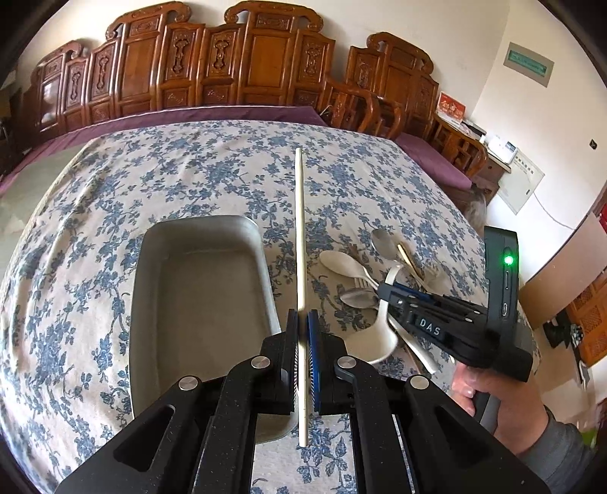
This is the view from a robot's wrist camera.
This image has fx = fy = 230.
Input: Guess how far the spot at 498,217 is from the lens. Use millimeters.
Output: Around 1337 millimeters.
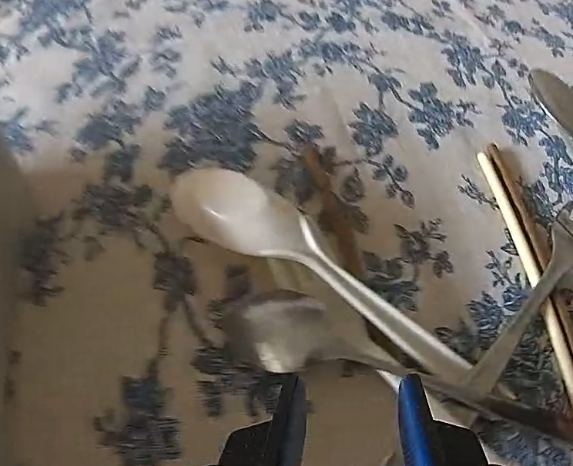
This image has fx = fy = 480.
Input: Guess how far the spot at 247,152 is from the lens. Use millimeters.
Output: Around 218 millimeters.
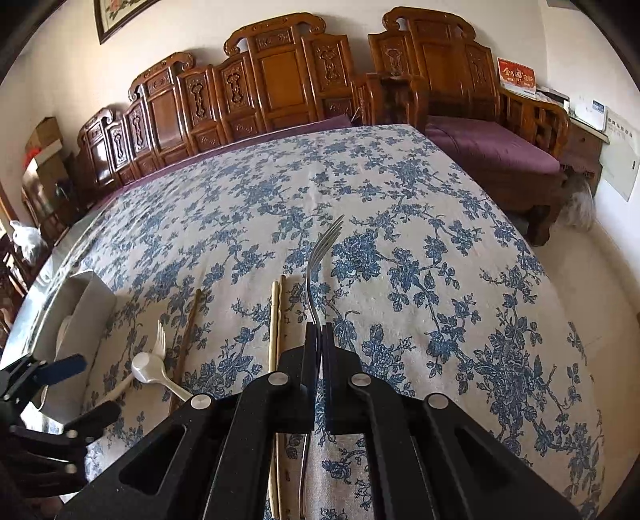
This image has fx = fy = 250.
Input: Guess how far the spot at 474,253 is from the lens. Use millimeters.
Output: Around 209 millimeters.
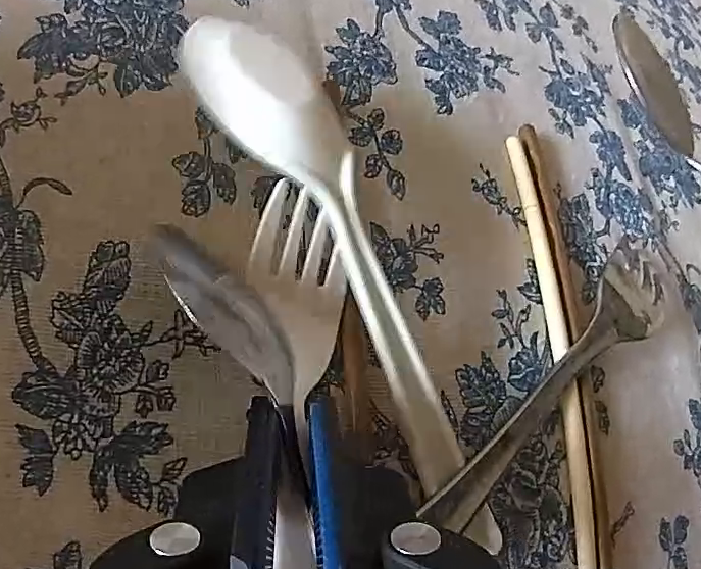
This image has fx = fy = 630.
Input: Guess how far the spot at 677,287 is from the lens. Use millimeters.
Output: Around 217 millimeters.
